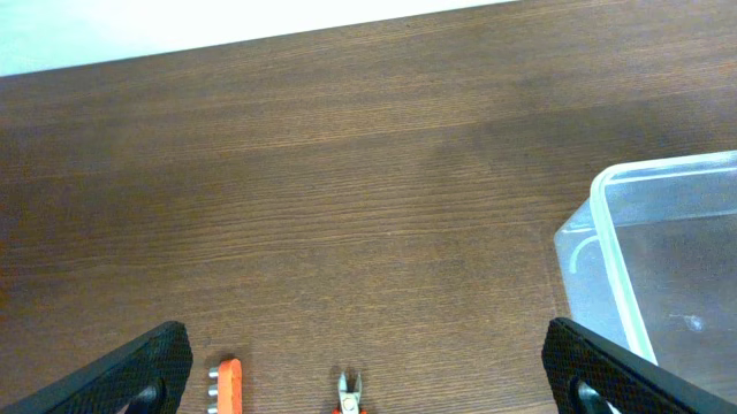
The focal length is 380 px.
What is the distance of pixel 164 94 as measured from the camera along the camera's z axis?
1.336 feet

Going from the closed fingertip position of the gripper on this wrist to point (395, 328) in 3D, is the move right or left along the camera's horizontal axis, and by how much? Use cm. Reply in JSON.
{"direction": "right", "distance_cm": 2.1}

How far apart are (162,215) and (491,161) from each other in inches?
12.21

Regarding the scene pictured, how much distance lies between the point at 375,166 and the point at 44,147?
1.187ft

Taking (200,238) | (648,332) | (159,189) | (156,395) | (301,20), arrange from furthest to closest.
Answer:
1. (301,20)
2. (159,189)
3. (200,238)
4. (648,332)
5. (156,395)

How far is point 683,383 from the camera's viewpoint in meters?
0.06

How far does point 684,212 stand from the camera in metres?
0.29

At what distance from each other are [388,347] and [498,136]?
0.692 ft

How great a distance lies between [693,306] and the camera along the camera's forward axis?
0.908 ft

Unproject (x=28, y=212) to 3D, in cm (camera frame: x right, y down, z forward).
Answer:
(-34.3, 0.4, 37.2)

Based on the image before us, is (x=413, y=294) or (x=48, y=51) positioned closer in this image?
(x=413, y=294)

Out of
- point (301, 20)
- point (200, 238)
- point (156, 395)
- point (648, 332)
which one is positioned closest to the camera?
point (156, 395)

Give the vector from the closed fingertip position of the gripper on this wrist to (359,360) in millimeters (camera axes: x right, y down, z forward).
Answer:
(-7, 85, 194)

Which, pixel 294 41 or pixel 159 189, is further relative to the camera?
pixel 294 41

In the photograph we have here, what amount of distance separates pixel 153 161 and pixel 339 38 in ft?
0.77

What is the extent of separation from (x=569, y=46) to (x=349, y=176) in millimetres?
257

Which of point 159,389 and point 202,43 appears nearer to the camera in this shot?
point 159,389

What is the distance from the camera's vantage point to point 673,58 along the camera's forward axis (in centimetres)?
35.3

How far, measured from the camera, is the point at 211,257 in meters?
0.33

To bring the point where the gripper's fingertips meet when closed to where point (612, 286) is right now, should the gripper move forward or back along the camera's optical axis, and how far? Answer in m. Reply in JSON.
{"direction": "forward", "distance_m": 0.096}

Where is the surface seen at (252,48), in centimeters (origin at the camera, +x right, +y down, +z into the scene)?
(-13.1, -17.9, 41.7)

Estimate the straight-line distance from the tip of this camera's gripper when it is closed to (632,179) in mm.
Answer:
203

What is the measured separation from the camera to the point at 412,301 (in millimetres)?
301

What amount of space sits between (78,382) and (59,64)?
0.53 m

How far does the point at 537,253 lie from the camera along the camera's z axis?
30.3 centimetres

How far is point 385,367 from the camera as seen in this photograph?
11.25 inches

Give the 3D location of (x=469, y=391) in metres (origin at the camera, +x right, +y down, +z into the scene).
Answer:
(0.073, 0.135, 0.274)
